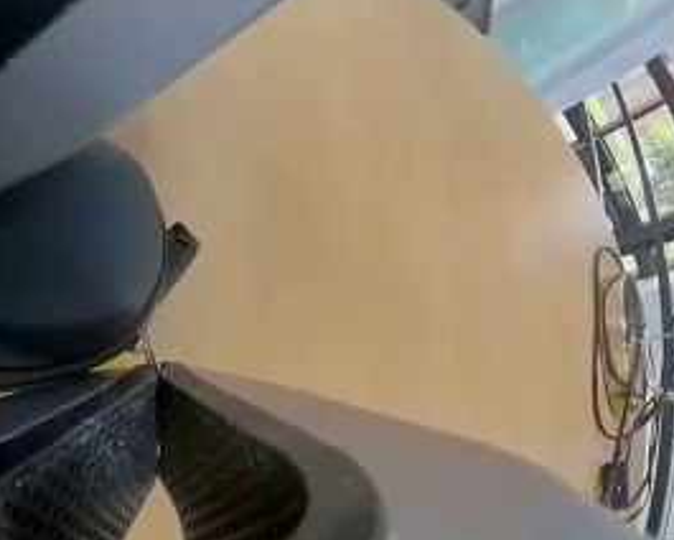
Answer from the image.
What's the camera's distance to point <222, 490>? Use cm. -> I'd estimate 6.5 cm.
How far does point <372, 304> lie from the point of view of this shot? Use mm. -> The camera is 194 mm from point <372, 304>.
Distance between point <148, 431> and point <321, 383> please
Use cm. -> approx 9.4 cm
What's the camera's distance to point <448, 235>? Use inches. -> It's 9.8 in away.
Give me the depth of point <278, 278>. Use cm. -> About 16.1 cm from the camera.
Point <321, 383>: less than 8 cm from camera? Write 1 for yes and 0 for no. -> 0
